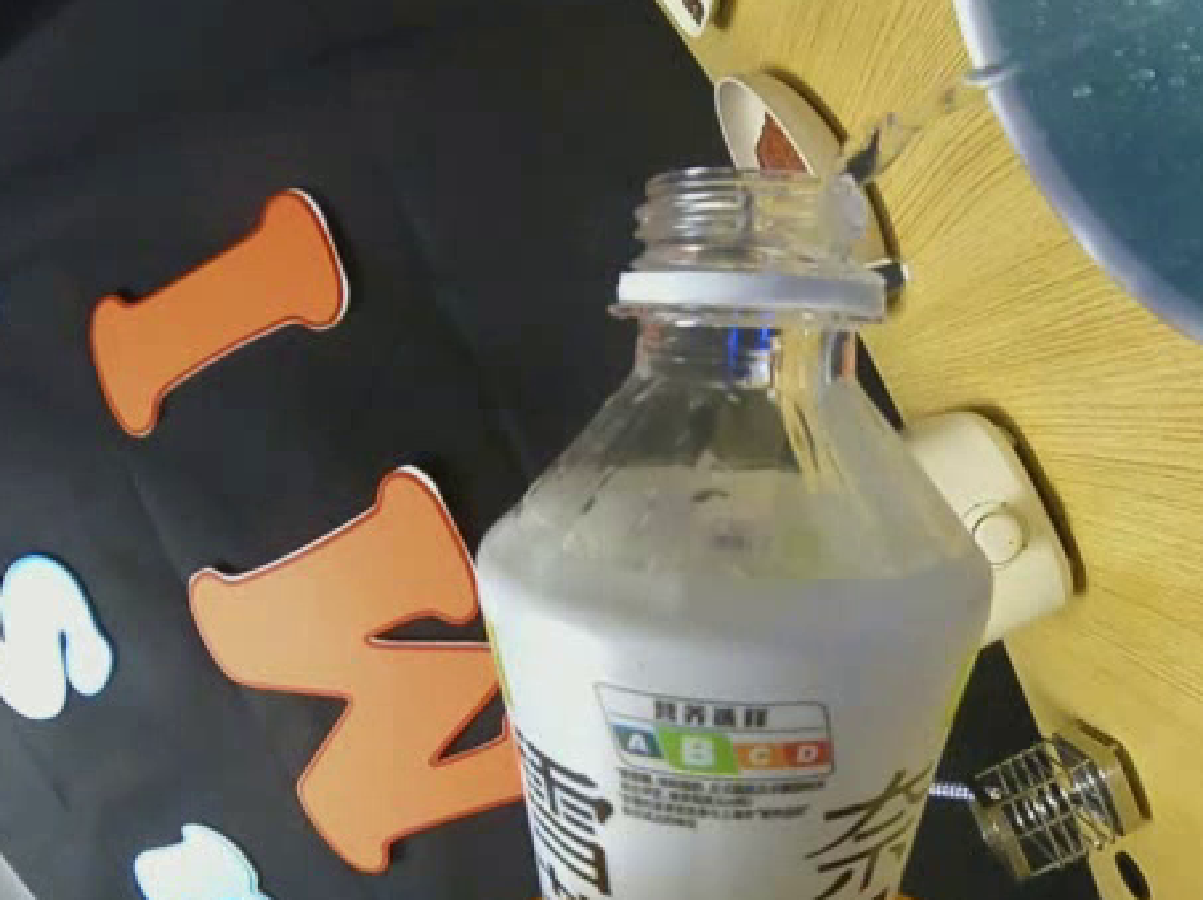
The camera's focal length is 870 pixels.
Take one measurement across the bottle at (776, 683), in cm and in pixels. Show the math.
Real size: about 5.0 cm
Edges: (511, 725), (972, 653)
Apparent size = sqrt((972 - 511)^2 + (725 - 653)^2) = 467 px
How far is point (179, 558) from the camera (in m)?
0.688
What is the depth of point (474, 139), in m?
0.621
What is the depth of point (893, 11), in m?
0.301
